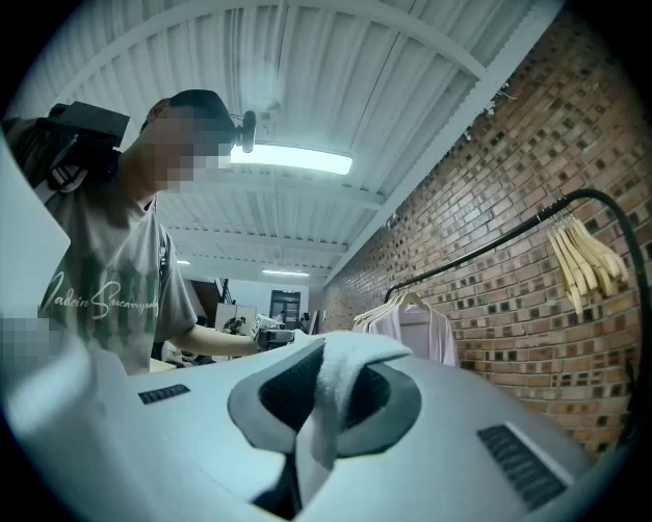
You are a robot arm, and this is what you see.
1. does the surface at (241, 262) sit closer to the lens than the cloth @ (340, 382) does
no
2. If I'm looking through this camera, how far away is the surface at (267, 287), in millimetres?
It's roughly 5492 mm from the lens.
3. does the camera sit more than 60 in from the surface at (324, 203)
yes
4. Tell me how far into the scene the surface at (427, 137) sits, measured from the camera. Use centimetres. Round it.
I'd say 114 cm.
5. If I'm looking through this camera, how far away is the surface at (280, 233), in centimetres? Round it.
291 cm from the camera.
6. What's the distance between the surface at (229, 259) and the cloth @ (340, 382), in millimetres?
approx 4917 mm
